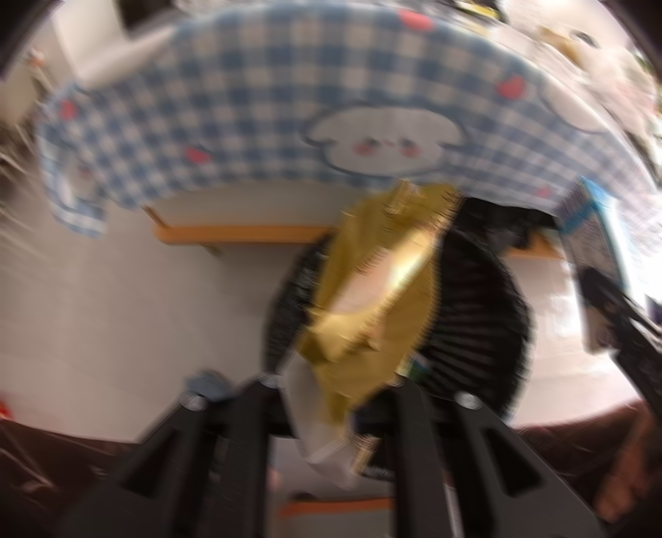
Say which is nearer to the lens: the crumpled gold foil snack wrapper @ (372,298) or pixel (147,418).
the crumpled gold foil snack wrapper @ (372,298)

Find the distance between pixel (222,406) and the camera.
around 2.8 in

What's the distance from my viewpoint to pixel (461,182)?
around 8.4 in

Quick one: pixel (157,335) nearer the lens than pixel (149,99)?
no

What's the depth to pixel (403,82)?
around 4.8 in

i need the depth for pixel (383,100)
around 5.4 in

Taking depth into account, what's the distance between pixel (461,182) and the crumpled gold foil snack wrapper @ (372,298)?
around 8.4 in

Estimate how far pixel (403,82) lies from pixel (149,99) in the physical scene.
around 6.9 in

